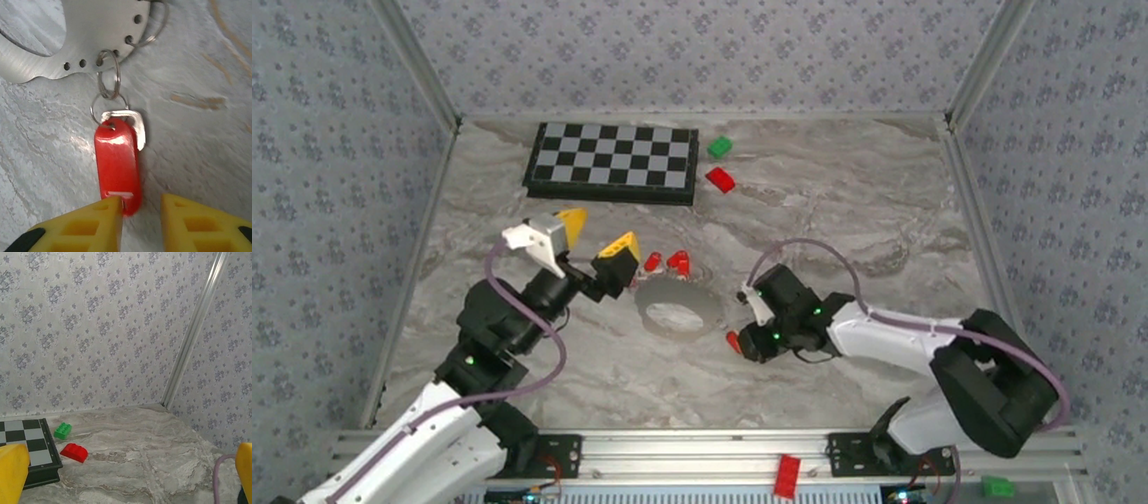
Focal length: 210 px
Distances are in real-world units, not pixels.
- the spot at pixel x=186, y=113 distance from the spot at pixel x=44, y=8: 9.7 centimeters
- real distance the spot at pixel x=234, y=105 to the spot at pixel x=20, y=96: 11.6 centimeters
- the spot at pixel x=233, y=92 range from camera: 8.5 centimeters
- the spot at pixel x=234, y=105 camera range: 8.5 centimeters
- depth of the spot at pixel x=44, y=8: 11.8 centimeters
- distance camera to the spot at pixel x=108, y=217: 7.3 centimeters
- viewer distance to the spot at pixel x=186, y=113: 9.3 centimeters
- the spot at pixel x=20, y=96 distance from viewpoint: 12.8 centimeters
